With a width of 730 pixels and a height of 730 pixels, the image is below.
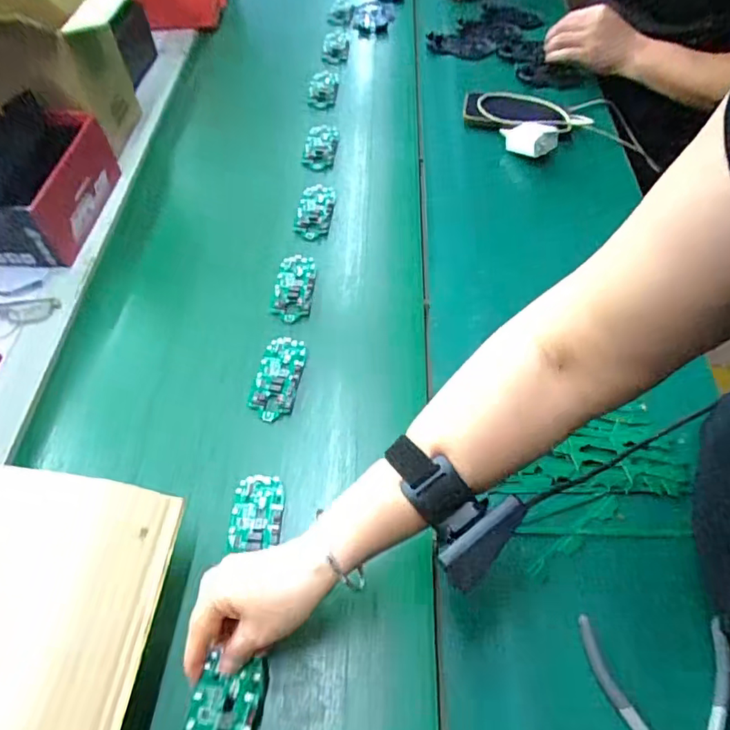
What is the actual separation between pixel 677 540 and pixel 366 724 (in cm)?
30.5

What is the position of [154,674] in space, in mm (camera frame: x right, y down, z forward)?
(-166, 243, 427)

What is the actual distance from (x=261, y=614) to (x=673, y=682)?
1.019 ft

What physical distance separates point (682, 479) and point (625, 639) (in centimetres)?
15.9

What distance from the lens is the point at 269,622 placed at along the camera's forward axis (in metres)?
0.35

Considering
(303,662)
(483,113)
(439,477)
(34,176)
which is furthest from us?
(483,113)

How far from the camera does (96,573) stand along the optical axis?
38.3 cm

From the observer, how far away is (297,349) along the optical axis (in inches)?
23.00

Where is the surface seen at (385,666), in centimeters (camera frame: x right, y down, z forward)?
(1.8, 26.7, 48.0)

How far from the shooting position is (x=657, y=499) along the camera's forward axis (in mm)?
491

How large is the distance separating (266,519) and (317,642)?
117mm

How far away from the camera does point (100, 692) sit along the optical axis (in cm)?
34.9

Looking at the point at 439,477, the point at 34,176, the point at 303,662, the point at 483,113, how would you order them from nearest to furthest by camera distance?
the point at 439,477
the point at 303,662
the point at 34,176
the point at 483,113

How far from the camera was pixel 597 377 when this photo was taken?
0.32 meters

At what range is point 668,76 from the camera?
891 millimetres

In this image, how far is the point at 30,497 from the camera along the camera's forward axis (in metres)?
0.40

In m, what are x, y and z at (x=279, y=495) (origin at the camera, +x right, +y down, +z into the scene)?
(-0.078, 0.119, 0.493)

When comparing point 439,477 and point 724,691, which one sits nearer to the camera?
point 439,477

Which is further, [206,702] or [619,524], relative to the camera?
[619,524]

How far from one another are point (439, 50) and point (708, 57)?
17.23 inches

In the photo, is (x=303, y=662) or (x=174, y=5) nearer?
(x=303, y=662)

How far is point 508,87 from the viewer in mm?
883

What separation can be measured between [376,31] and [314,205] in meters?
0.47
